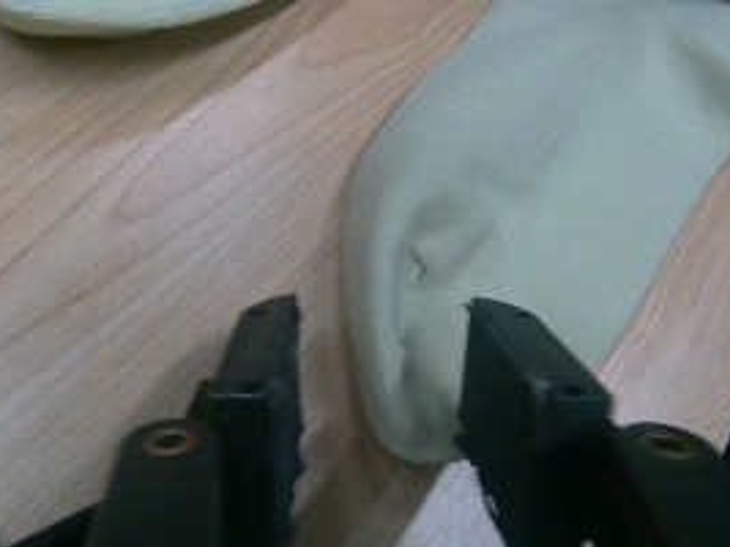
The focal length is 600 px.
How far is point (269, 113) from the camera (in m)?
0.132
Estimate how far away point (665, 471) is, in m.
0.062
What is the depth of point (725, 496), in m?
0.059
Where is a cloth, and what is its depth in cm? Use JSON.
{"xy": [550, 149], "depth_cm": 13.8}
